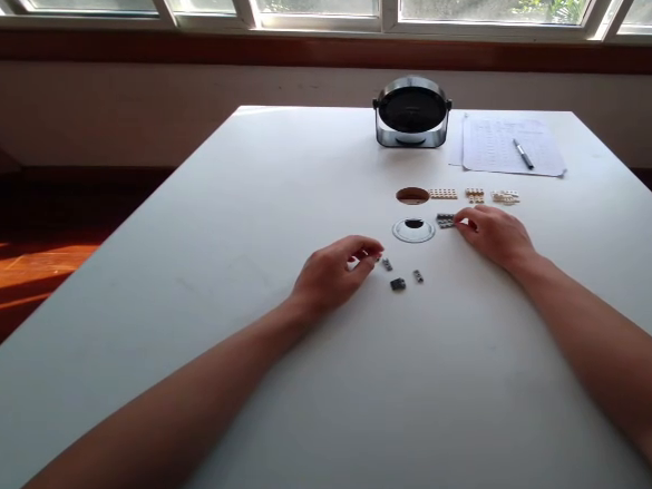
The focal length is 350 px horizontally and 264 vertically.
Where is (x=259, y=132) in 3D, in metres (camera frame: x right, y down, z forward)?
(-0.158, -0.357, 0.848)

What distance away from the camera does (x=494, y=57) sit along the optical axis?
1.188m

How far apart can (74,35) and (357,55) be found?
0.999 m

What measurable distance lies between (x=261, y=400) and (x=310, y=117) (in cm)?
77.0

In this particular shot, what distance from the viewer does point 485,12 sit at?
0.886 metres

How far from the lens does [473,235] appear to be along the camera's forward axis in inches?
19.18

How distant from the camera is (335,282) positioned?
43.5cm

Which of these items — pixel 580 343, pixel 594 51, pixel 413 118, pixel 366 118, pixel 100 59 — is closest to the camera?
pixel 580 343

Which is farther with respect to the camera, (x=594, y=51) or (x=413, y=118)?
(x=594, y=51)

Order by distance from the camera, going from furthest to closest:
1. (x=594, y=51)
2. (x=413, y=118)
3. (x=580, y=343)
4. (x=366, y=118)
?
1. (x=594, y=51)
2. (x=366, y=118)
3. (x=413, y=118)
4. (x=580, y=343)

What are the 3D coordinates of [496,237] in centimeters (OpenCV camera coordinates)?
(22.9, -0.8, 44.1)

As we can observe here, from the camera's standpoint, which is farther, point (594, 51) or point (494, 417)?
point (594, 51)

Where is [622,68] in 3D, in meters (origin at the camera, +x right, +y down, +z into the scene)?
(1.292, -1.010, 1.112)

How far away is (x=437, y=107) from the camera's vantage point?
60.1cm

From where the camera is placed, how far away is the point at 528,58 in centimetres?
116.3

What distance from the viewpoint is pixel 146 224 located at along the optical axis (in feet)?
2.152

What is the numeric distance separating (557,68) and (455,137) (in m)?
1.135

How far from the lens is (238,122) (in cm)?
90.2

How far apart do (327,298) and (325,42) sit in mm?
1309

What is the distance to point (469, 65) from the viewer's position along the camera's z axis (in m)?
1.290

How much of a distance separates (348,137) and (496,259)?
53.3 centimetres

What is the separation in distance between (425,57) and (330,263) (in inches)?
53.90

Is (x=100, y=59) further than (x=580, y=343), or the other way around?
(x=100, y=59)
